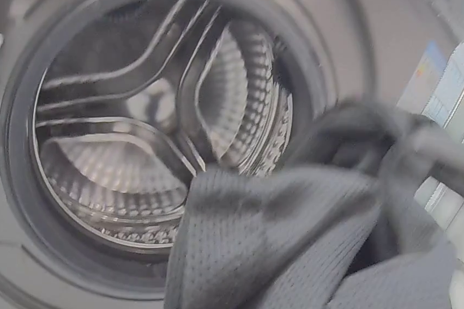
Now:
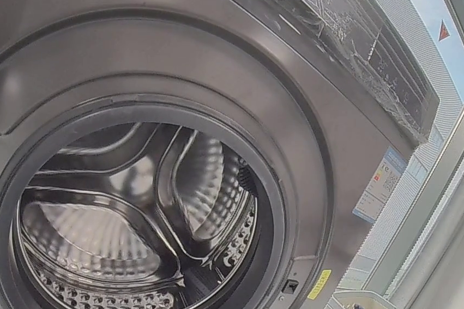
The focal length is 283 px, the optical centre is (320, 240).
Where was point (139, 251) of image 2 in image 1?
[164, 185]
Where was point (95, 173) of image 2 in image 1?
[114, 98]
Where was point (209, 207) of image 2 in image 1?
[234, 132]
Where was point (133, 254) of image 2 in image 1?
[158, 188]
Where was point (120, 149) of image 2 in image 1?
[139, 69]
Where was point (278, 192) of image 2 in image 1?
[319, 78]
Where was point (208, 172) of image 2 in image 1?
[231, 90]
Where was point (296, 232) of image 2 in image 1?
hidden
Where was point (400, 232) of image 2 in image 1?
hidden
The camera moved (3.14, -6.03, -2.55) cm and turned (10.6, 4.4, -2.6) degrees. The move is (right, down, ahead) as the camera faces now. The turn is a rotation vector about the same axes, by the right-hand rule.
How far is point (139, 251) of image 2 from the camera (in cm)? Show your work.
In image 1: (164, 185)
Lens distortion: too large to triangulate
Depth by eye ≈ 52.2 cm
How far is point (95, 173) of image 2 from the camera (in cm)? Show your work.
In image 1: (114, 98)
Lens distortion: too large to triangulate
Depth by eye ≈ 39.8 cm
